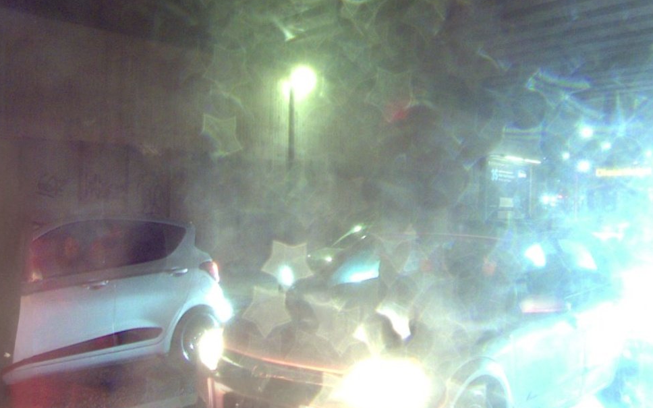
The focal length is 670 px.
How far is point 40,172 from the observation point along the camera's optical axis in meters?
11.4

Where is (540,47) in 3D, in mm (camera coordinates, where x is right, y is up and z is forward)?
(4984, 3587, 17130)

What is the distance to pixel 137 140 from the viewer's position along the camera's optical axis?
13102 mm

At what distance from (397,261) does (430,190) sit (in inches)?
652

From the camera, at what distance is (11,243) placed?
493cm

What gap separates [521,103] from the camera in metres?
25.8

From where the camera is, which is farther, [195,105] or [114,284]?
[195,105]

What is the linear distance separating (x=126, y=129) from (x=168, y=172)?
1.34 metres

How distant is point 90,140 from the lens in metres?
12.2

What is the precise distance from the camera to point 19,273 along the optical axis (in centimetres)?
477

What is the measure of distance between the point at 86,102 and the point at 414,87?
12533mm

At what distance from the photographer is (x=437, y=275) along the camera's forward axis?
18.2 ft

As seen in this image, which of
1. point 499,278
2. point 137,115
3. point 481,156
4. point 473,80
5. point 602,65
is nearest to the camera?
point 499,278

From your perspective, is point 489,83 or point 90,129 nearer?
point 90,129

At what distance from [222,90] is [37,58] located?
14.9 ft

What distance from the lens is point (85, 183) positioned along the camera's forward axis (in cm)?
1210

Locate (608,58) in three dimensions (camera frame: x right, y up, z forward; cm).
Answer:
(694, 352, 1840)

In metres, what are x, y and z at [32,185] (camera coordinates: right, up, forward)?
(-5.22, 0.33, 11.25)

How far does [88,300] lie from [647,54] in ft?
54.4

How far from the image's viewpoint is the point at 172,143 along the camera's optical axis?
544 inches

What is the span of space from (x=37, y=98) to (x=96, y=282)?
23.7 feet

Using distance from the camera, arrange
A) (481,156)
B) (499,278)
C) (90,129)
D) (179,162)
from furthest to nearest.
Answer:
1. (481,156)
2. (179,162)
3. (90,129)
4. (499,278)

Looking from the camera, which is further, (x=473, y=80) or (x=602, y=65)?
(x=473, y=80)
